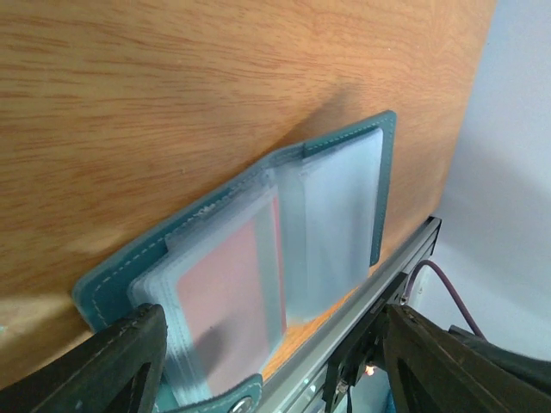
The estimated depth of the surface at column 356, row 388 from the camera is 14.7 inches.
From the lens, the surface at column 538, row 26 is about 17.7 inches away.
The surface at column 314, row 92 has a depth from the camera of 6.0 inches.
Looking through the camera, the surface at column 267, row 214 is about 5.0 inches away.
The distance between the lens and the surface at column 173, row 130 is 3.9 inches.
